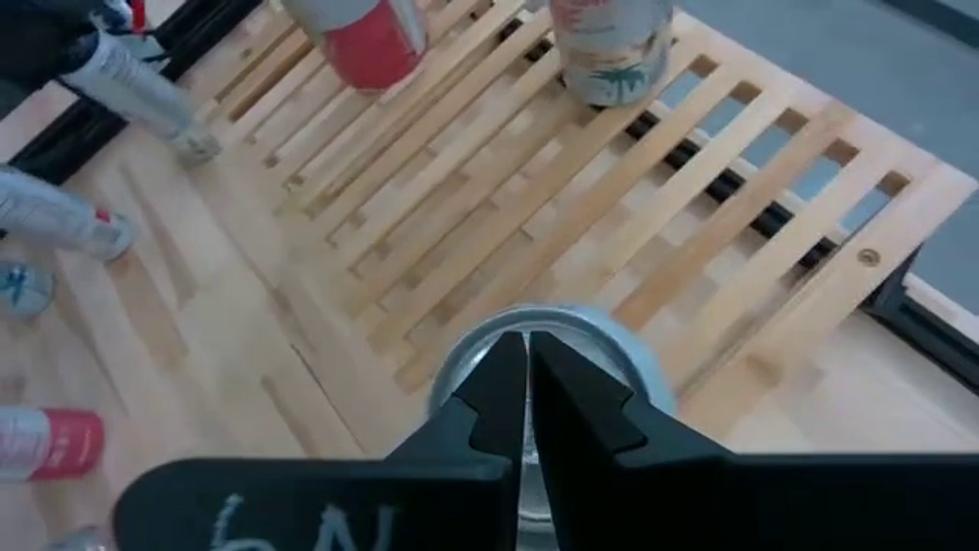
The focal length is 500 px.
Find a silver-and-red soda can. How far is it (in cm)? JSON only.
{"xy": [52, 438], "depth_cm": 43.6}
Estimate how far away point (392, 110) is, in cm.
30.5
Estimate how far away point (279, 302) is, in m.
0.488
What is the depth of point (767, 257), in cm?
22.5
